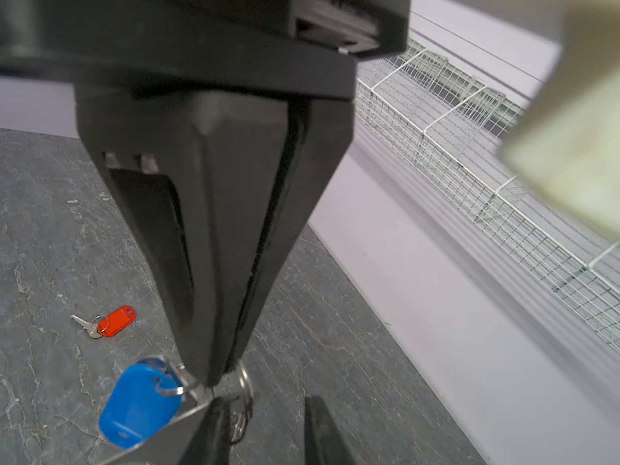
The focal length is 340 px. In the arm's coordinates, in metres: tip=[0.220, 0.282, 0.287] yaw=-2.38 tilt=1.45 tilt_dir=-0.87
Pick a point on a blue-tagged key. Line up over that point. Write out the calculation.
Blue-tagged key: pixel (142, 404)
Going straight down, the gripper lands at: (262, 416)
Gap right in the image ≈ -0.029 m
Gap up in the image ≈ 0.011 m
Image right, in the arm's axes = (cos(yaw), sin(yaw)) = (cos(-2.38), sin(-2.38)) = (-0.724, -0.690)
Image up, in the arm's axes = (-sin(yaw), cos(yaw)) = (0.690, -0.724)
Move = gap right * image right + gap up * image up = -0.029 * (-0.724, -0.690) + 0.011 * (0.690, -0.724) = (0.029, 0.012) m
New position = tip + move = (0.220, 0.282) + (0.029, 0.012) = (0.249, 0.294) m
Distance to move = sqrt(0.029^2 + 0.012^2) = 0.031 m
Lined up before moving (within 0.02 m)? 0.031 >= 0.02, so no
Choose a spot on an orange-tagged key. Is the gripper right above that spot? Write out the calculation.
Orange-tagged key: pixel (105, 327)
Going straight down, the gripper lands at: (262, 416)
Gap right in the image ≈ -0.066 m
Gap up in the image ≈ 0.204 m
Image right, in the arm's axes = (cos(yaw), sin(yaw)) = (cos(-2.38), sin(-2.38)) = (-0.724, -0.690)
Image up, in the arm's axes = (-sin(yaw), cos(yaw)) = (0.690, -0.724)
Move = gap right * image right + gap up * image up = -0.066 * (-0.724, -0.690) + 0.204 * (0.690, -0.724) = (0.189, -0.102) m
New position = tip + move = (0.220, 0.282) + (0.189, -0.102) = (0.409, 0.180) m
Distance to move = sqrt(0.189^2 + (-0.102)^2) = 0.215 m
Lined up (within 0.02 m)? 0.215 >= 0.02, so no
